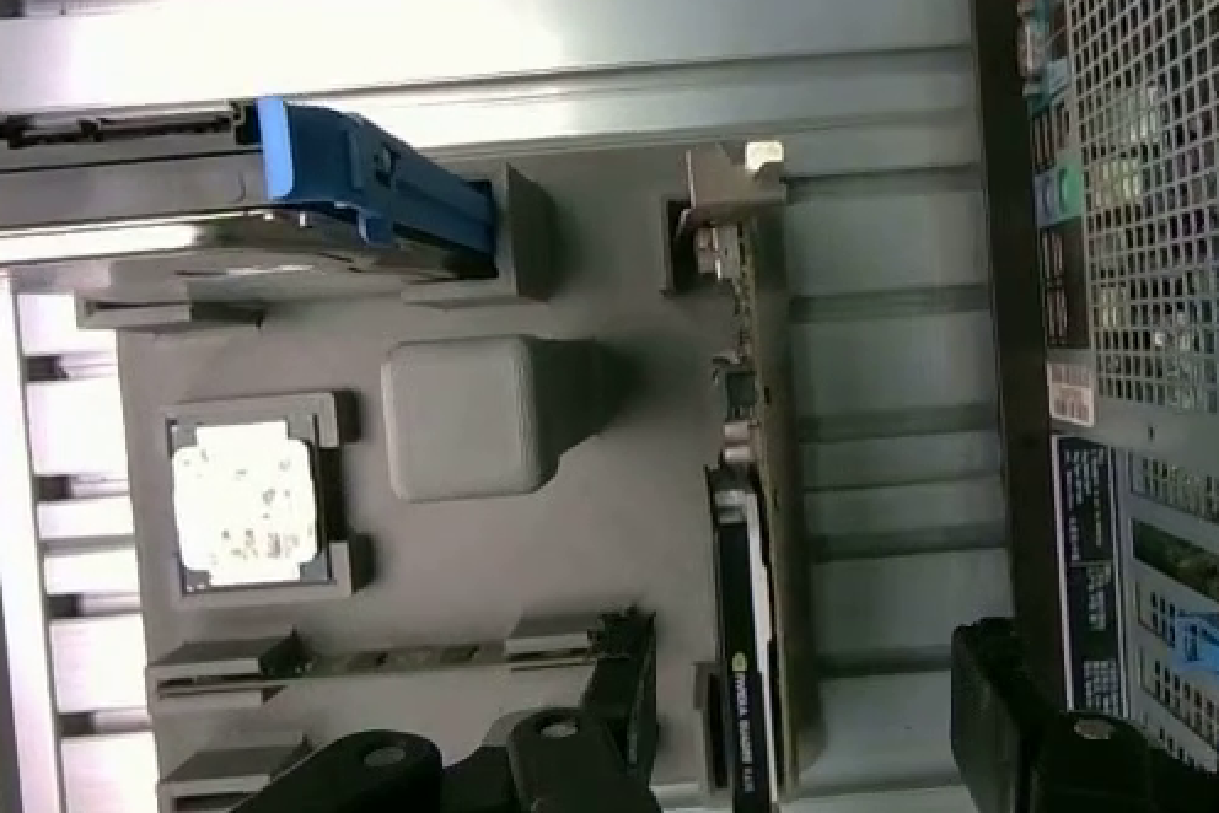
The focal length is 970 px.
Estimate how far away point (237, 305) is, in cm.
29.6
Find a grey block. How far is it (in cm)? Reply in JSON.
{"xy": [485, 413], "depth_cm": 17.2}
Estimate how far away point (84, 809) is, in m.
0.324
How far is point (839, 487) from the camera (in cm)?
32.0
